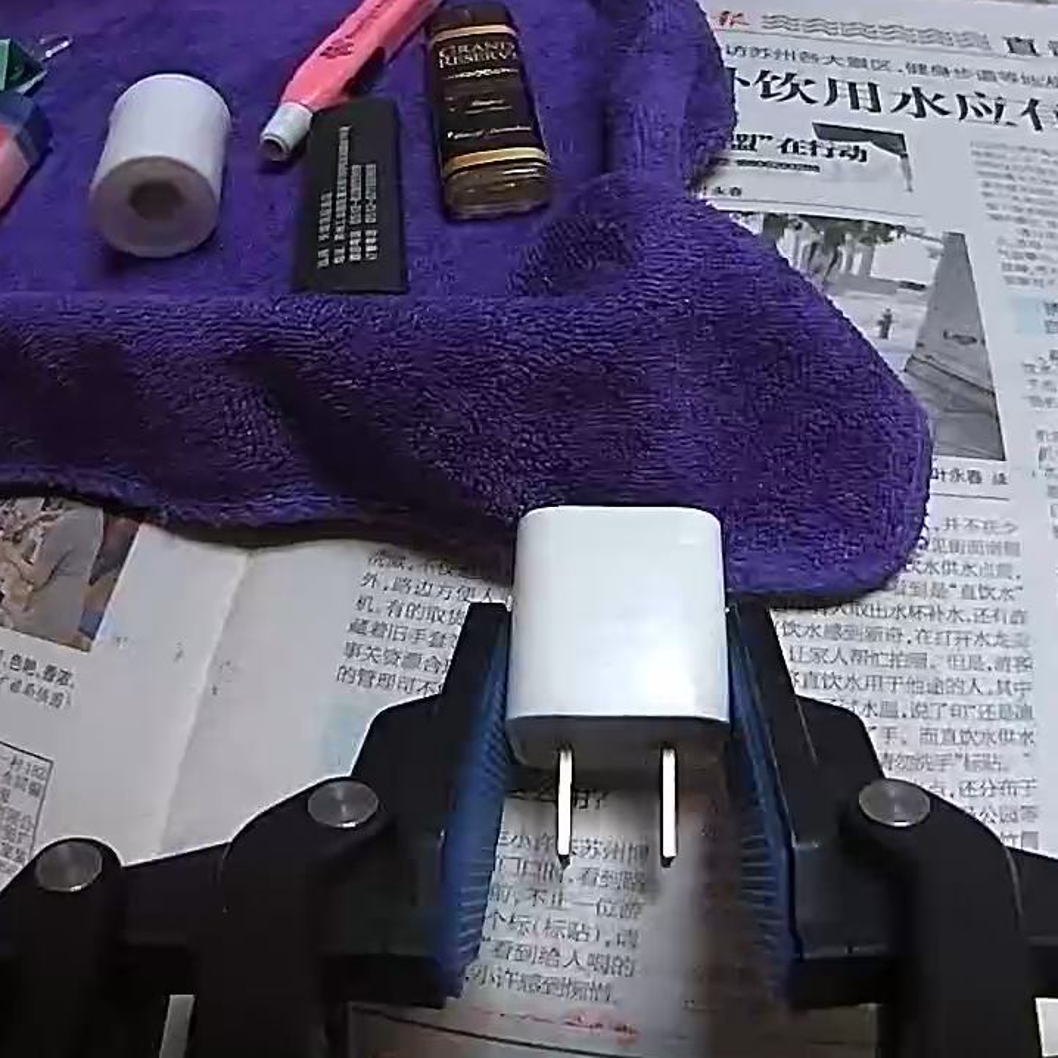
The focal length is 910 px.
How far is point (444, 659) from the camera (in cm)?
12.7
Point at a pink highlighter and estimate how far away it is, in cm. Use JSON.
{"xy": [349, 62], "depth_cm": 20.1}
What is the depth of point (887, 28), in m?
0.236
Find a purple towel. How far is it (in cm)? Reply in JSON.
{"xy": [246, 372], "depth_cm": 12.3}
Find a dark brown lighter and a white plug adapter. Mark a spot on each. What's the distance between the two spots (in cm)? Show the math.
Dark brown lighter: at (489, 128), depth: about 18.3 cm
White plug adapter: at (618, 622), depth: about 10.6 cm
Offset in the image plane: about 8.8 cm
Depth offset = 18.3 - 10.6 = 7.7 cm
Total distance = sqrt(offset in the image plane^2 + depth offset^2) = sqrt(8.8^2 + 7.7^2) = 11.7 cm
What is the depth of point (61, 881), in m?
0.062
